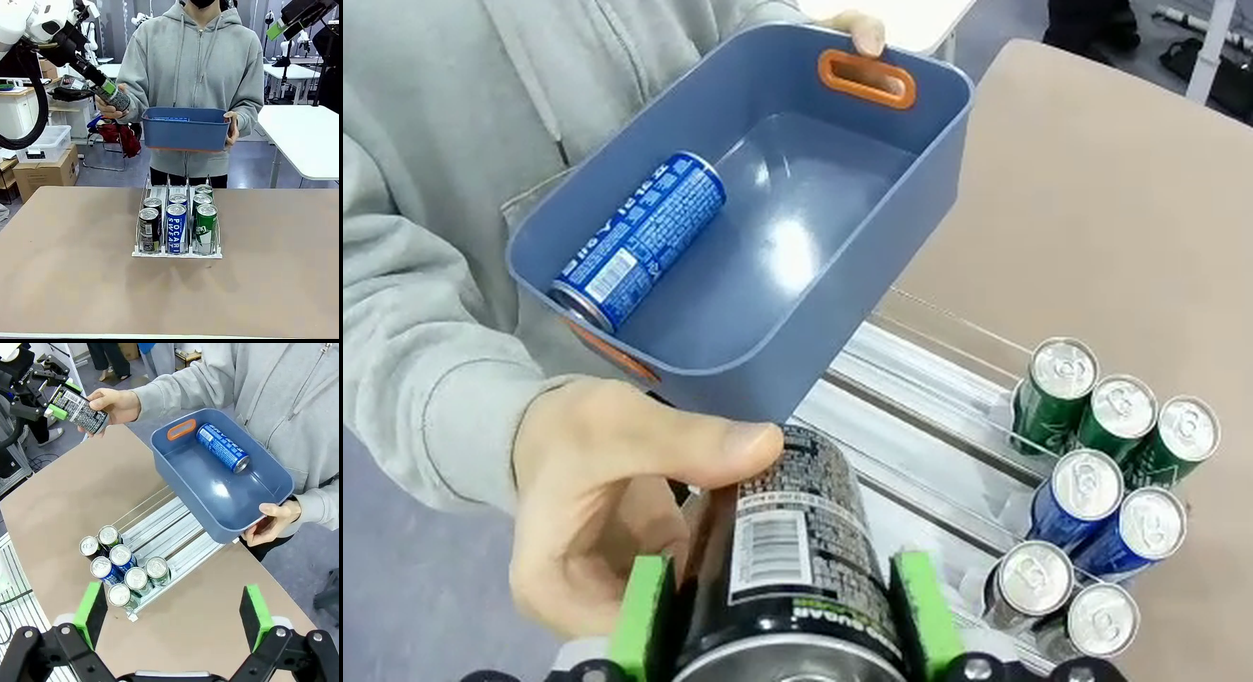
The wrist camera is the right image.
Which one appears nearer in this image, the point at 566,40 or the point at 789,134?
the point at 566,40

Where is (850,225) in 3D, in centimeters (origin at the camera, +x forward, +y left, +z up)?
(48.4, -3.7, 8.2)

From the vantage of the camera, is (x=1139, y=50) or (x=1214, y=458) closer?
(x=1214, y=458)

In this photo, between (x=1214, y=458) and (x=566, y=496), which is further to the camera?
(x=1214, y=458)

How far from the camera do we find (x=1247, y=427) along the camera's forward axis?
0.580 m

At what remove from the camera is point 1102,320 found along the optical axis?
0.658 metres

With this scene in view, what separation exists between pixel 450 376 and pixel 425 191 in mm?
194

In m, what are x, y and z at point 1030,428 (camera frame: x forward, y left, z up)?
(0.541, -0.192, -0.072)

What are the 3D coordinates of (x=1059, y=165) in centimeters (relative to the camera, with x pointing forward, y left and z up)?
(77.0, -31.4, 21.5)

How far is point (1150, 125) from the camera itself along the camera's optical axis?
0.794 metres

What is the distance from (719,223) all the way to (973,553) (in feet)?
1.122

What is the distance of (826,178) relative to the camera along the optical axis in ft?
1.673

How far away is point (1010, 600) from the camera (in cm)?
42.4

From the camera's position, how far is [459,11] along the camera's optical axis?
0.345 meters

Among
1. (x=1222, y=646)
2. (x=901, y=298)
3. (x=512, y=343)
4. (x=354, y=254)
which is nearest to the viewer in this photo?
(x=512, y=343)

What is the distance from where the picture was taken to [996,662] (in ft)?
0.335

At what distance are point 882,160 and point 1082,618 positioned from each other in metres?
0.360

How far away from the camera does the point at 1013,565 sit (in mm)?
437

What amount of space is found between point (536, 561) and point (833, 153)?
404 millimetres

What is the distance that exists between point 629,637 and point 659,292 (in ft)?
1.241

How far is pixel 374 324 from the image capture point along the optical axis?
310 mm

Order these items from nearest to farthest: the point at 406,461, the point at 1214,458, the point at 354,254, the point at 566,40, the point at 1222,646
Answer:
the point at 406,461 < the point at 354,254 < the point at 566,40 < the point at 1222,646 < the point at 1214,458

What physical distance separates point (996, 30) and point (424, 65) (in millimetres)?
2490
